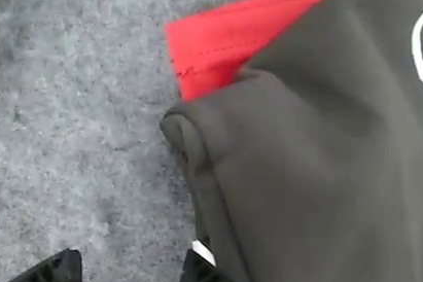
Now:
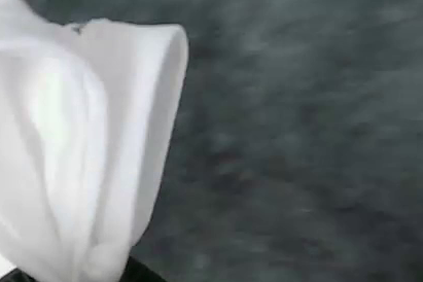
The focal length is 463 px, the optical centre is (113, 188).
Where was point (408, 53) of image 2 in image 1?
out of view
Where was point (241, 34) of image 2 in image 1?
out of view
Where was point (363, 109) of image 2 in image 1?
out of view
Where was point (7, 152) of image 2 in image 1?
out of view
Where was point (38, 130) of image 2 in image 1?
out of view
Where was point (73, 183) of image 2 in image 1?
out of view
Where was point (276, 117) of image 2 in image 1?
out of view
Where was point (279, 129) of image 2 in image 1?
out of view
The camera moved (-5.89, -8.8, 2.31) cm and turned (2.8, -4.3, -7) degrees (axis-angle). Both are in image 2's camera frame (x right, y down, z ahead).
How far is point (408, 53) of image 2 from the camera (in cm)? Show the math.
Match in image 1: out of view, so can't triangulate
Depth by eye ~ 15.7 cm
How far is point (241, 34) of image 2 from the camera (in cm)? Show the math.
Match in image 1: out of view, so can't triangulate
Depth by eye ~ 15.7 cm
